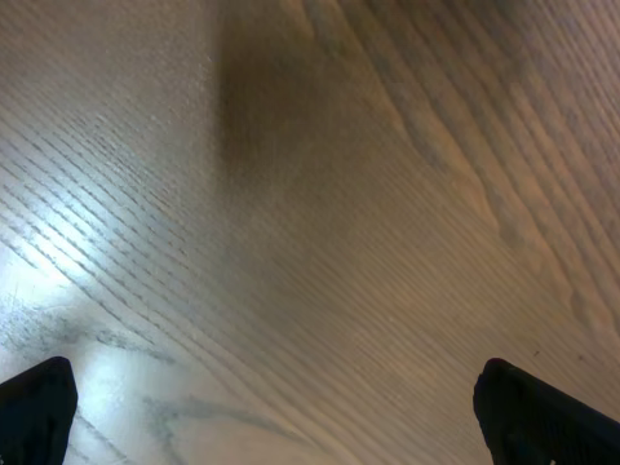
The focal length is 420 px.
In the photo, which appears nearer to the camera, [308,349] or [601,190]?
[308,349]

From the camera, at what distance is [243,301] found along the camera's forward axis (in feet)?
0.784

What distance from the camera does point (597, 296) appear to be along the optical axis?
12.07 inches

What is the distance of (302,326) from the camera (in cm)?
25.3

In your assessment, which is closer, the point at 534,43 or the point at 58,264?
the point at 58,264

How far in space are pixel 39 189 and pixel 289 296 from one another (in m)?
0.144

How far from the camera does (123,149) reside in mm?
201

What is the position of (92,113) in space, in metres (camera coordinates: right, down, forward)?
(-0.105, -0.057, 0.192)

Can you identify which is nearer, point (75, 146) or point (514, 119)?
point (75, 146)

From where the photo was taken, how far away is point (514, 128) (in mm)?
254

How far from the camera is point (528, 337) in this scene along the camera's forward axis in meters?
0.301

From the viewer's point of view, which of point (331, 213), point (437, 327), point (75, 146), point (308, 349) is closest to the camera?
point (75, 146)

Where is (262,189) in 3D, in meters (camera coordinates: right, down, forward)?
(-0.026, -0.023, 0.224)

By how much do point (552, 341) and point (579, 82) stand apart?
17.3 cm

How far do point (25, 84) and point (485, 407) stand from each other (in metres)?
0.219

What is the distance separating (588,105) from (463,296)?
0.135m

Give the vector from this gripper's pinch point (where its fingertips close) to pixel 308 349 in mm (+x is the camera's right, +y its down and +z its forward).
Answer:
(7, 38, 164)

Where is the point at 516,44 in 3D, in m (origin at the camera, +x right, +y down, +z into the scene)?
(0.113, -0.103, 0.240)

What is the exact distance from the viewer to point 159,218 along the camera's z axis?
21.4 cm

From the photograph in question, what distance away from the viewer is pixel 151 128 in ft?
0.661

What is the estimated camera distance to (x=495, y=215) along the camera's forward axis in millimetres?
267

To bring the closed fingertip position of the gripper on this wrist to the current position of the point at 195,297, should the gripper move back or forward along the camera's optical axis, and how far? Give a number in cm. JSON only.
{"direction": "forward", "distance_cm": 13.6}

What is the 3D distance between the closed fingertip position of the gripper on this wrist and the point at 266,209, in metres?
0.142

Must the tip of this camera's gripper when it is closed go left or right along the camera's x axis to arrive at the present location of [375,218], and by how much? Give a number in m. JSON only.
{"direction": "right", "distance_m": 0.046}

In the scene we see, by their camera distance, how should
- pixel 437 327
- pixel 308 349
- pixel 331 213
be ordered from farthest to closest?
pixel 437 327 → pixel 308 349 → pixel 331 213

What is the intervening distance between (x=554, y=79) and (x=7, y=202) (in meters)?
0.303

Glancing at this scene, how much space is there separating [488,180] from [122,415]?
259 mm
